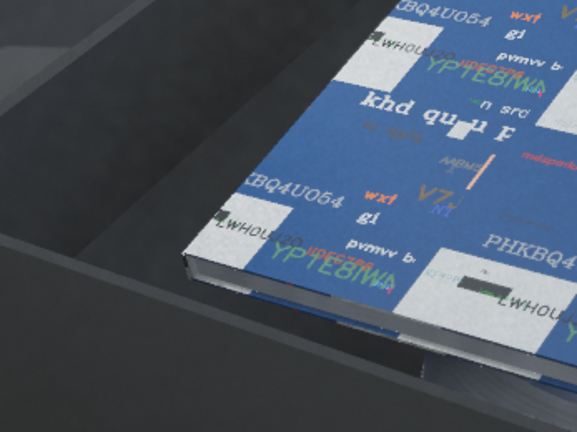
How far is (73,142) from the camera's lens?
635mm

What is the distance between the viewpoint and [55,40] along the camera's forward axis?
79.9 centimetres

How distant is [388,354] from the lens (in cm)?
63.5

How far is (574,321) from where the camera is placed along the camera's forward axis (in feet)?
1.750

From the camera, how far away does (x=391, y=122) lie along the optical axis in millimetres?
607

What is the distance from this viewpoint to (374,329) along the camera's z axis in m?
0.557
